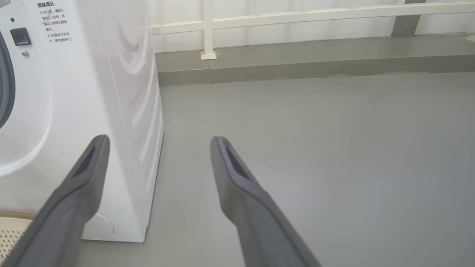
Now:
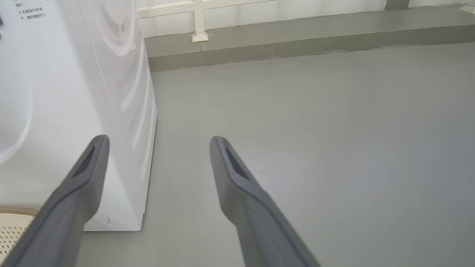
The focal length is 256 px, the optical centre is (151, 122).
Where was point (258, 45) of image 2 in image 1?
[265, 66]
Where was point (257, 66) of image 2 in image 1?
[264, 86]
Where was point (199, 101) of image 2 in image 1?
[205, 118]
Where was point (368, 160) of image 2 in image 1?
[369, 184]
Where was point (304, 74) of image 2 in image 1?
[309, 96]
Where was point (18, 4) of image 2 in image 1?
[48, 28]
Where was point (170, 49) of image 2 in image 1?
[179, 65]
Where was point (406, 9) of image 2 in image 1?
[413, 36]
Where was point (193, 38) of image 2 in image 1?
[201, 56]
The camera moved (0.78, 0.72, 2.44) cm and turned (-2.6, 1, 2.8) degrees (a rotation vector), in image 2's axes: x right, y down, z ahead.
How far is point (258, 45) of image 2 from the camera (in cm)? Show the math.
In image 1: (265, 66)
Lens distortion: small
Without the rotation = (265, 66) rotated by (2.6, -1, -2.8) degrees = (258, 49)
Shift in y = 49 - 45 = 4 px, too small to triangulate
Estimated depth ≈ 104.2 cm
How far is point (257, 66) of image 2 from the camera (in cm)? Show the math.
In image 1: (264, 86)
Lens distortion: small
Without the rotation = (264, 86) rotated by (2.6, -1, -2.8) degrees = (257, 69)
Shift in y = 69 - 66 = 3 px, too small to triangulate
Estimated depth ≈ 102.8 cm
